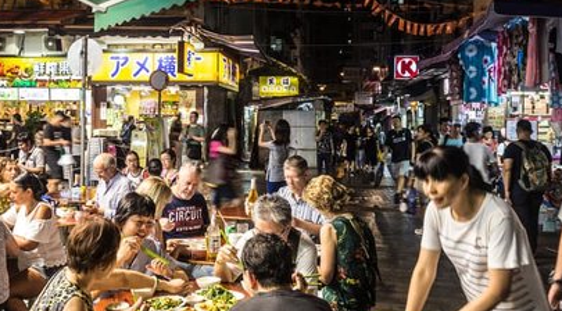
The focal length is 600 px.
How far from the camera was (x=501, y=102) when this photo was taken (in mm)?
14680

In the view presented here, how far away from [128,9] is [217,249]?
3.10 meters

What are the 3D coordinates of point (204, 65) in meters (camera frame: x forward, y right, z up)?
(17.07, -2.23, 2.56)

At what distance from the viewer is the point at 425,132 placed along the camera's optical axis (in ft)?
59.7

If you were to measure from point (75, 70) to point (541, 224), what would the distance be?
10.3m

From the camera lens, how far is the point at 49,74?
18243mm

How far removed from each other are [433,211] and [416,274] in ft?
1.44

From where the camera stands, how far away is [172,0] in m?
6.31

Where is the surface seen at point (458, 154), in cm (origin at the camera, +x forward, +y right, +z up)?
(400, 109, 1)

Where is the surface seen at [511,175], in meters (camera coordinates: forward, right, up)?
(10.62, 3.71, -0.32)

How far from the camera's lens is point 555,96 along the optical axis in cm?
1192

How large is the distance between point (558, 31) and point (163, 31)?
8.94m

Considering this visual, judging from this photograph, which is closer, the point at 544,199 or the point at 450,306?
the point at 450,306

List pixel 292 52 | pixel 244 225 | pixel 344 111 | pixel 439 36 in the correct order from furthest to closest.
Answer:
1. pixel 344 111
2. pixel 292 52
3. pixel 439 36
4. pixel 244 225

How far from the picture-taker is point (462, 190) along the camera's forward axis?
3980mm

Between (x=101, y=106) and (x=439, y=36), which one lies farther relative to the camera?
(x=439, y=36)

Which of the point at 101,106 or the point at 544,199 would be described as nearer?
the point at 544,199

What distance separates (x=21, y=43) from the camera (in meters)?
18.3

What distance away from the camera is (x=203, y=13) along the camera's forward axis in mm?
22754

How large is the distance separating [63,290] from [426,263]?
2.49 meters

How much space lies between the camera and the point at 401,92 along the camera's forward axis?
30.4 meters

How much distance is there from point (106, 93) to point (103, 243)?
18015mm

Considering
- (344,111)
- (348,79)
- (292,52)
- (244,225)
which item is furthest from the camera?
(348,79)
